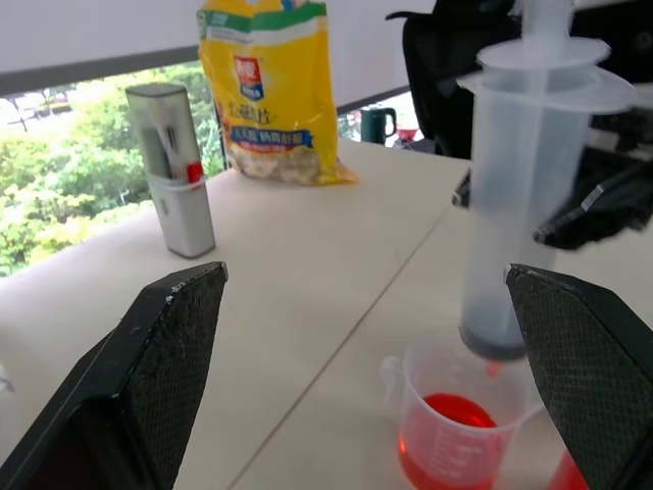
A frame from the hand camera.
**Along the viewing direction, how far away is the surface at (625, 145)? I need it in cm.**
15.8 centimeters

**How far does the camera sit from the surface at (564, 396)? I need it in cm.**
7.7 centimeters

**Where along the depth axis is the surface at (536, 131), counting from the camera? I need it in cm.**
14.2 centimeters

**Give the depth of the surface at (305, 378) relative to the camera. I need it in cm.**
31.9 centimeters

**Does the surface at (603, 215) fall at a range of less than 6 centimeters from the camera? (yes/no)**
No

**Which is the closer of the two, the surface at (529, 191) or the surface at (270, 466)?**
The surface at (529, 191)

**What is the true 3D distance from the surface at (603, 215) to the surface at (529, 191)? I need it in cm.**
2.6 centimeters

